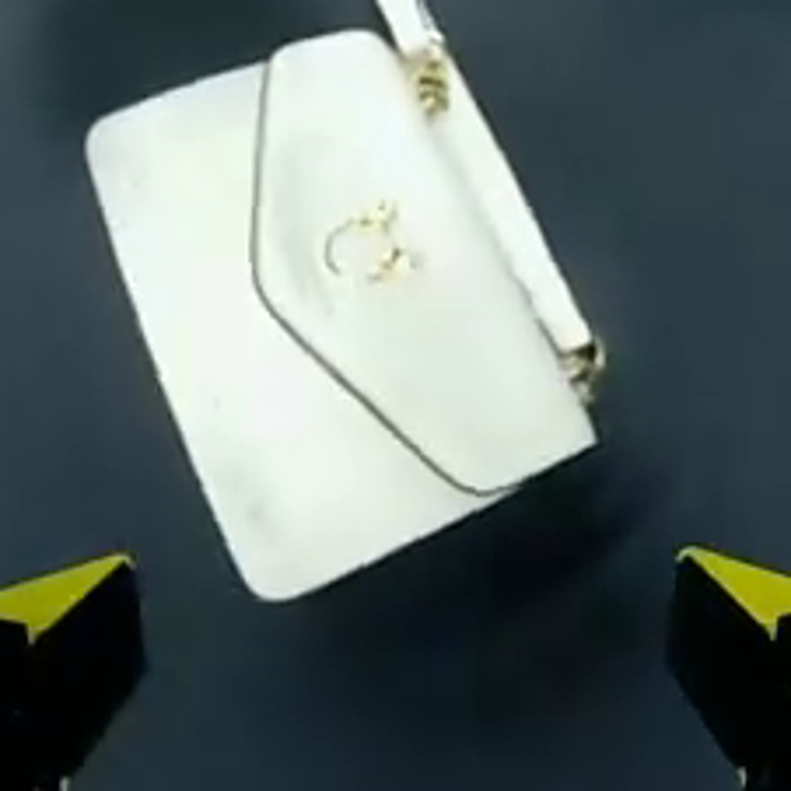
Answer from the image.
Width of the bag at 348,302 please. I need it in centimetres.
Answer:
13.0 cm
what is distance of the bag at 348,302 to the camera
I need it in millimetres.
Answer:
256 mm
